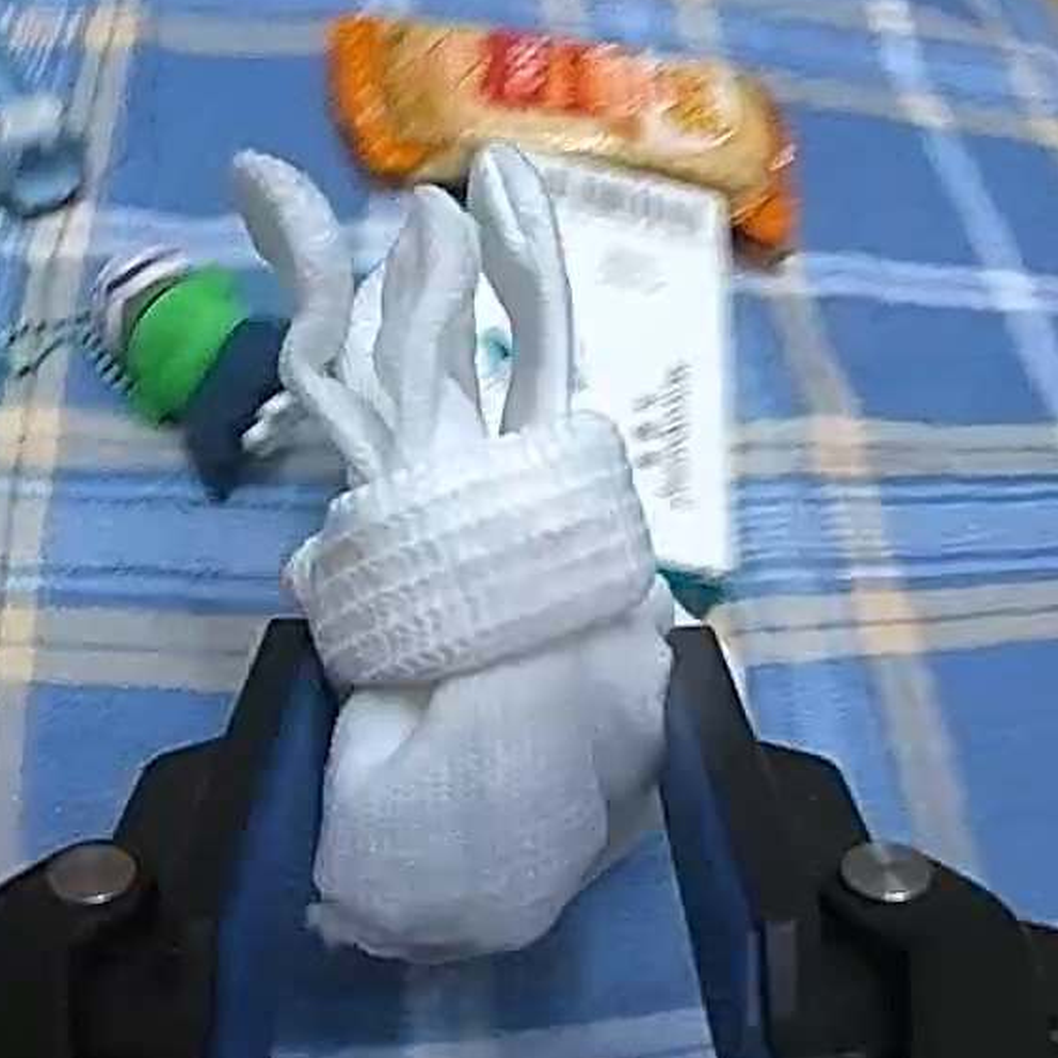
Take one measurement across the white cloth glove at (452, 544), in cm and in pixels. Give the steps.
Real size ~ 3.6 cm
Opposite edges: (288, 562), (643, 524)
Size in pixels = sqrt((643 - 288)**2 + (562 - 524)**2) = 357 px
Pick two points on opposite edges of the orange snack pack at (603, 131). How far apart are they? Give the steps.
Real size ~ 10.1 cm
Opposite edges: (330, 82), (791, 165)
Size in pixels = sqrt((791 - 330)**2 + (165 - 82)**2) = 468 px
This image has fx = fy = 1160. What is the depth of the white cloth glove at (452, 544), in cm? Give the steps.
Distance from the camera = focal length * real size / size in pixels = 1160 * 3.6 / 357 = 11.7 cm
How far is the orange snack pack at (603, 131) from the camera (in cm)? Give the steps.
Distance from the camera = focal length * real size / size in pixels = 1160 * 10.1 / 468 = 25.0 cm
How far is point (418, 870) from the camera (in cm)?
10.2
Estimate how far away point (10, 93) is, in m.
0.227
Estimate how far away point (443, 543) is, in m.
0.108
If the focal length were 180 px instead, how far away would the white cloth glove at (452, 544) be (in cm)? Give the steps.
Distance from the camera = focal length * real size / size in pixels = 180 * 3.6 / 357 = 1.8 cm
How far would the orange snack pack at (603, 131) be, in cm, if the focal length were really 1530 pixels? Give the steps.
Distance from the camera = focal length * real size / size in pixels = 1530 * 10.1 / 468 = 33.0 cm
